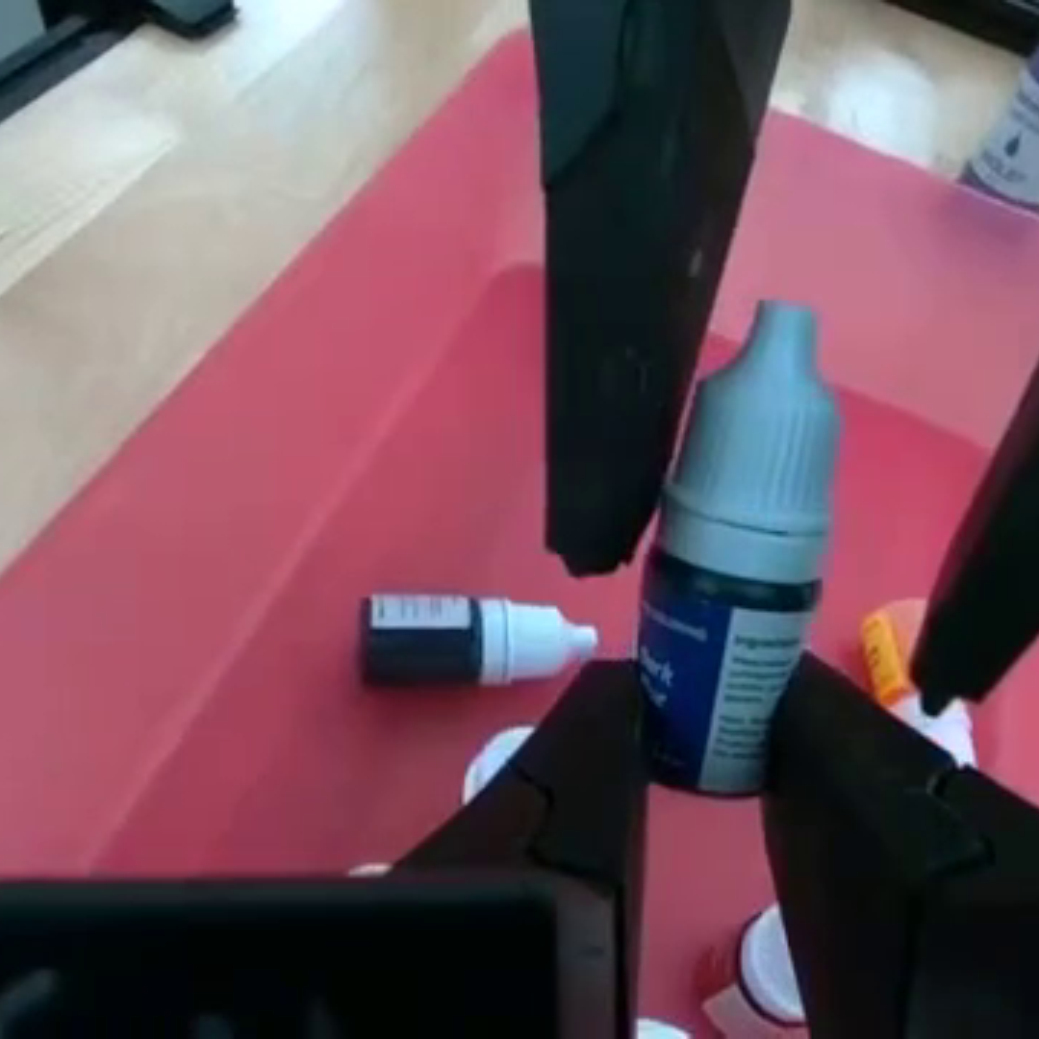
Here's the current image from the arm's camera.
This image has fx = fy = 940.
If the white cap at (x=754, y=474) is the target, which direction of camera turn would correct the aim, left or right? right
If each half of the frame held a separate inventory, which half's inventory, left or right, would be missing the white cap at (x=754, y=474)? left
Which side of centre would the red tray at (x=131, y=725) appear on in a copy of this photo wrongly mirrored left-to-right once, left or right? right
